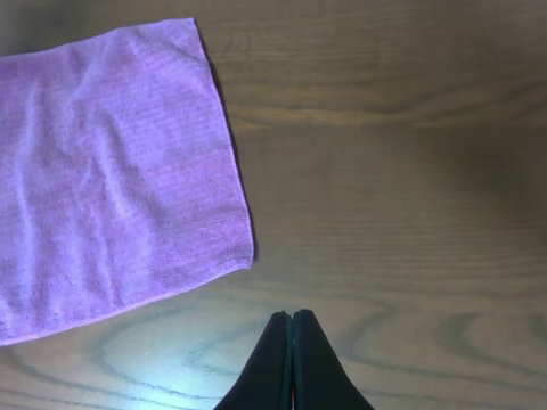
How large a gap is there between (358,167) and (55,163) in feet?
1.04

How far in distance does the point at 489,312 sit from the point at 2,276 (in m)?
0.47

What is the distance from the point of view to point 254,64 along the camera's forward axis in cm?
39.8

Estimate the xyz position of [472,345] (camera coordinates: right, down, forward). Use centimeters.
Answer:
(17.7, 12.5, 32.0)

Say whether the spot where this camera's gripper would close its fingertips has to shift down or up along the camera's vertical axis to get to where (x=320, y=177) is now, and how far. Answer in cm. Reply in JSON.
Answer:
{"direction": "up", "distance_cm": 6.2}

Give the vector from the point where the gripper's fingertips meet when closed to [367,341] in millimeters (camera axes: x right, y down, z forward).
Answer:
(82, 88, 235)

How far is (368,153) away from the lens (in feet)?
1.20

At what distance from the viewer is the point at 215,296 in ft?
1.16

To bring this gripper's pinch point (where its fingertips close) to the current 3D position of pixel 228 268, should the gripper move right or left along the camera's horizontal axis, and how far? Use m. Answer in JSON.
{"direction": "left", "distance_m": 0.046}

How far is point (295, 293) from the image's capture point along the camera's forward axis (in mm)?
346

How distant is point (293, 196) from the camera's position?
0.36m

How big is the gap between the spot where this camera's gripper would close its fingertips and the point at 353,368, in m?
0.27

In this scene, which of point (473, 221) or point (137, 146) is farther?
point (137, 146)

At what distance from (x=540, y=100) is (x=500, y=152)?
0.07 meters

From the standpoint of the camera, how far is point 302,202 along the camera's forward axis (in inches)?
14.26

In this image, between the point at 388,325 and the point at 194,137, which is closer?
the point at 388,325

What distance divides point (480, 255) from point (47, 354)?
0.42m

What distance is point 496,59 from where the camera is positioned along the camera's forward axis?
37.0cm

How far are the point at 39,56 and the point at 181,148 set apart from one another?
209mm

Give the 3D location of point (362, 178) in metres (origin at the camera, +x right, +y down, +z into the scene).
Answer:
(0.088, -0.026, 0.360)

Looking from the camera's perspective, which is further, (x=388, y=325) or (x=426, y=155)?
(x=426, y=155)

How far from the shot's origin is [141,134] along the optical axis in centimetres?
39.2

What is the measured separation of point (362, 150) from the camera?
366 mm

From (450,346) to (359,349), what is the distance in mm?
81

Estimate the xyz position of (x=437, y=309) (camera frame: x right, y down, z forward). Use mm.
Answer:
(149, 95, 329)
